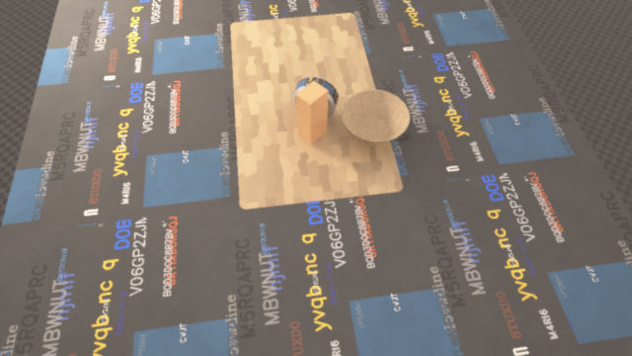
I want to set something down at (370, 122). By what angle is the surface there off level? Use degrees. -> 2
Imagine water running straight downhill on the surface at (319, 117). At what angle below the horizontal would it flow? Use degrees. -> 90
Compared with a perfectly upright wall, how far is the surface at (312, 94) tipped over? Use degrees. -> 89
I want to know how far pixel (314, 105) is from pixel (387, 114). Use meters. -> 0.18
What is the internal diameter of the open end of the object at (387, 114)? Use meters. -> 0.13
